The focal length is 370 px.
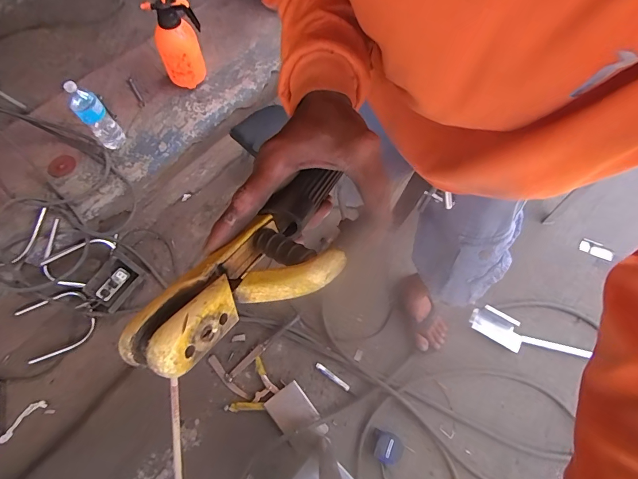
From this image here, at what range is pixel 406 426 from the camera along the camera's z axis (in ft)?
3.28

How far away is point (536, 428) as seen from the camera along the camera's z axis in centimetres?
98.5

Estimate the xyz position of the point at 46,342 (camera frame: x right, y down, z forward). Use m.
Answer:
(-0.845, 0.319, 1.123)

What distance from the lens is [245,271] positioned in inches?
9.65

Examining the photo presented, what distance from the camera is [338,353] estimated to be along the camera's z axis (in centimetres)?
106.8

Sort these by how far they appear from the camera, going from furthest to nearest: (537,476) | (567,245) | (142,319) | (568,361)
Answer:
(567,245) > (568,361) > (537,476) > (142,319)

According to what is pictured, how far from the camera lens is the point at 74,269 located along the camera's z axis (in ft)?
3.68

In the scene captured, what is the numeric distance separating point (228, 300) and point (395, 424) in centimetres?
96.5

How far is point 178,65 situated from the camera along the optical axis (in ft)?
4.09

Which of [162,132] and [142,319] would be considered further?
[162,132]

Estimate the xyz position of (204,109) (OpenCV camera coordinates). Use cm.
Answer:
(-40.9, -46.5, 131.4)

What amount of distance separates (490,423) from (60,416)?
122.1 cm

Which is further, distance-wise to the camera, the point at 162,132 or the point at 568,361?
the point at 162,132

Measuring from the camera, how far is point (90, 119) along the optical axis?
3.657 ft

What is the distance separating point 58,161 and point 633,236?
188.0cm

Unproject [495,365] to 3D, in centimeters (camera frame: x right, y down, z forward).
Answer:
(52.2, 37.3, 108.1)

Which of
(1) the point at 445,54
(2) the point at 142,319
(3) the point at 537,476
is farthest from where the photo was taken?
(3) the point at 537,476

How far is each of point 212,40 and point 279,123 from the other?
0.61 meters

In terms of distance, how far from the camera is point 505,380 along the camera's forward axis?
1.06m

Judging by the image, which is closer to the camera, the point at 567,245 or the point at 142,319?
the point at 142,319

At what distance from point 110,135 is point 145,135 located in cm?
10.6

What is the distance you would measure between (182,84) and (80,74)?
1.473ft

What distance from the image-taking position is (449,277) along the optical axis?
0.69 meters
